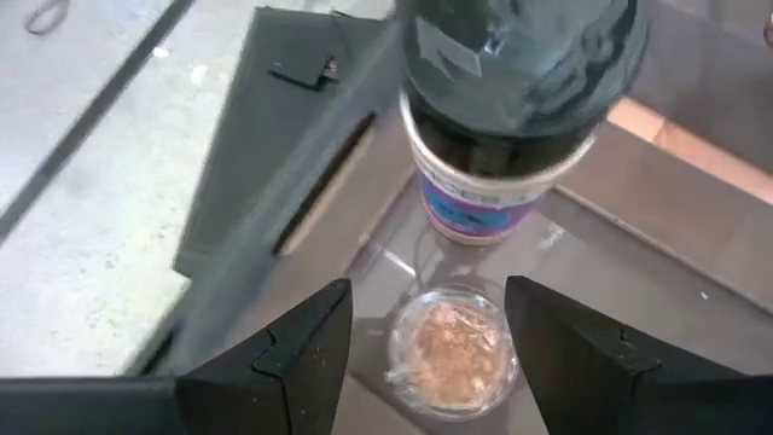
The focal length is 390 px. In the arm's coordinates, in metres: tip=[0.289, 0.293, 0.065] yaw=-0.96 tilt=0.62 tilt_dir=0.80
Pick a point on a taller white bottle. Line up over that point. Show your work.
Taller white bottle: pixel (483, 181)
Going straight down, the gripper lands at: (433, 302)
Offset right in the image ≈ 0.015 m
Offset up in the image ≈ 0.021 m
Image right, in the arm's axes = (cos(yaw), sin(yaw)) = (cos(-0.96), sin(-0.96)) = (0.574, -0.819)
Image up, in the arm's axes = (-sin(yaw), cos(yaw)) = (0.819, 0.574)
Move = offset right · image right + offset up · image up = 0.015 · (0.574, -0.819) + 0.021 · (0.819, 0.574) = (0.026, 0.000) m
New position = tip + move = (0.289, 0.293) + (0.026, 0.000) = (0.315, 0.293) m
Length of the move = √(0.026² + 0.000²) = 0.026 m
Lined up before the move (within 0.02 m)? 0.026 ≥ 0.02, so no
